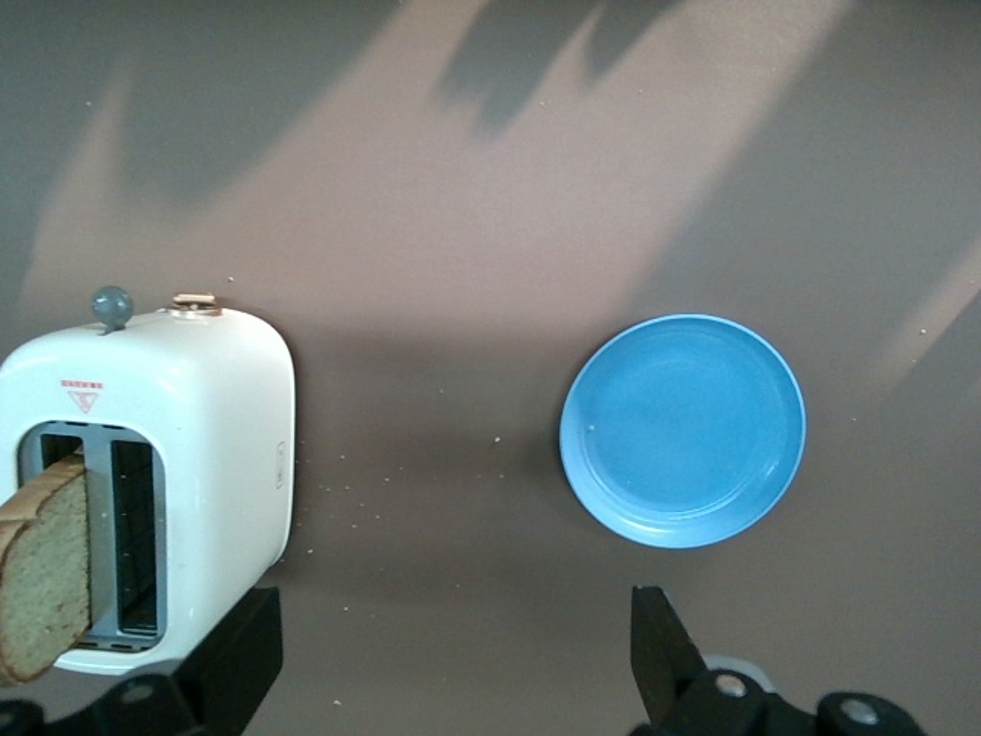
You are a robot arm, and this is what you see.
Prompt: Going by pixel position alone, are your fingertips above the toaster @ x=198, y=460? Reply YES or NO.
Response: NO

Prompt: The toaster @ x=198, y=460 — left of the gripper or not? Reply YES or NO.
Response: YES

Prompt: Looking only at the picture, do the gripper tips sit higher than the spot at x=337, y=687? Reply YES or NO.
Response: YES

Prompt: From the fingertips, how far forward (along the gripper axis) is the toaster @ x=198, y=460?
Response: 190 mm

